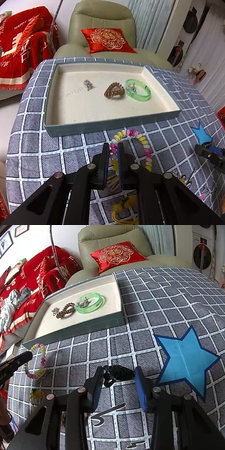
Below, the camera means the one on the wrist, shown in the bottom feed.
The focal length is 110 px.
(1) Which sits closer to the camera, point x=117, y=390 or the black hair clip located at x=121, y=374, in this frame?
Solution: black hair clip located at x=121, y=374
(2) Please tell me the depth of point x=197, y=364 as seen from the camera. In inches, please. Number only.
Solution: 4.8
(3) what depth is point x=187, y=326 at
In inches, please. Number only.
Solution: 6.5
